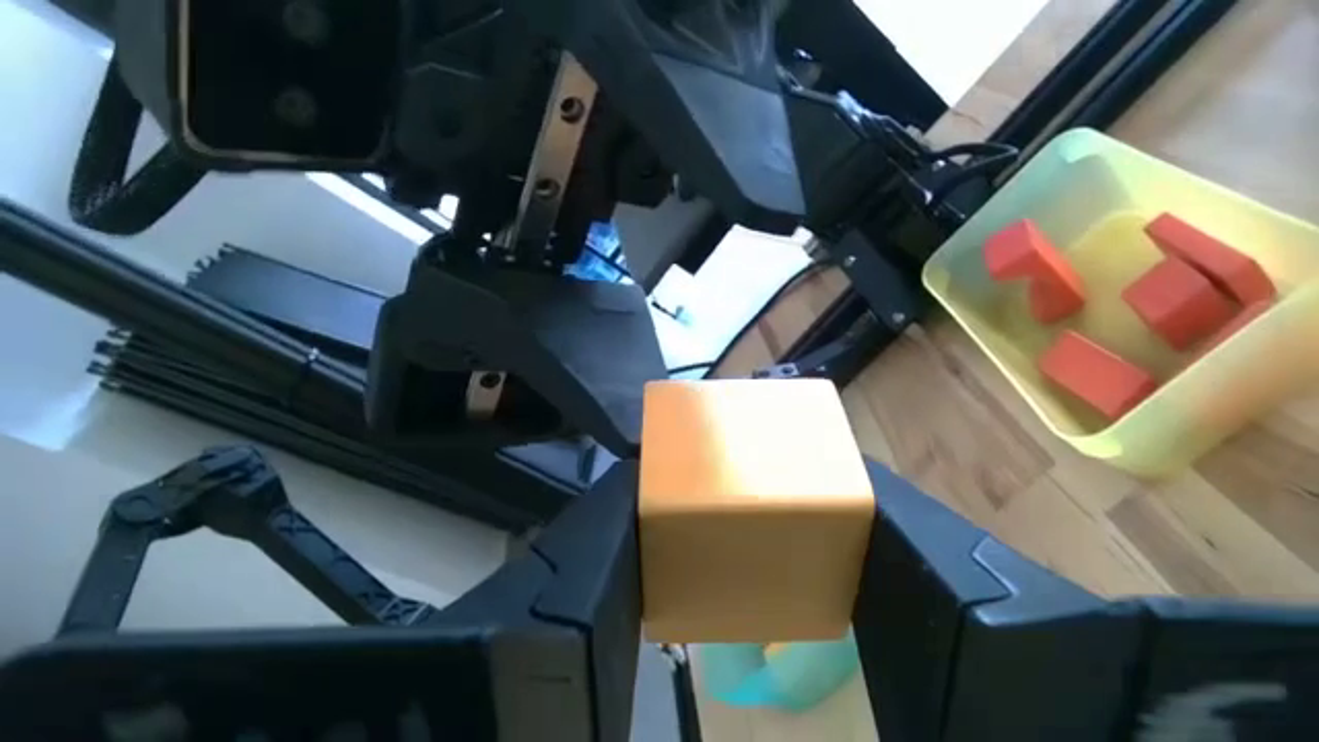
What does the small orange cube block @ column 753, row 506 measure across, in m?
About 0.030 m

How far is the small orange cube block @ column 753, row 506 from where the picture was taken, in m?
About 0.087 m

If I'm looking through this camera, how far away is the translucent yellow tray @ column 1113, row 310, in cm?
About 39.3 cm

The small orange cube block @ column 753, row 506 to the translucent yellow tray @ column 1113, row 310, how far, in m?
About 0.400 m

